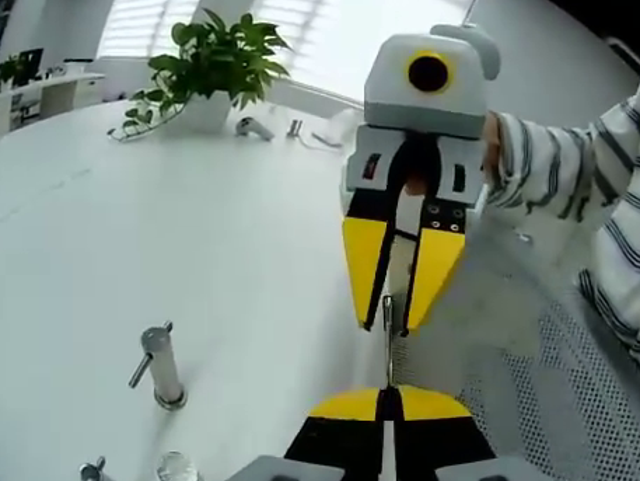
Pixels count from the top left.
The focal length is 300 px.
Determine whether the surface at (360, 197) or the bare-looking pin located at (178, 473) is closer to the camera. Return JSON.
Answer:
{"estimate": "bare-looking pin located at (178, 473)"}
If I'm looking through this camera, how far away is the surface at (409, 105)? [cm] Return JSON.
Answer:
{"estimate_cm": 16}
What is the depth value of the surface at (569, 112)? [cm] Return JSON.
Answer:
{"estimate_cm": 170}
How far into the scene is the surface at (328, 65), counting from the camera? [cm] Return JSON.
Answer:
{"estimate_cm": 214}
Give me the range from the camera to the surface at (202, 349). [cm] Return JSON.
Answer:
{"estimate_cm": 22}
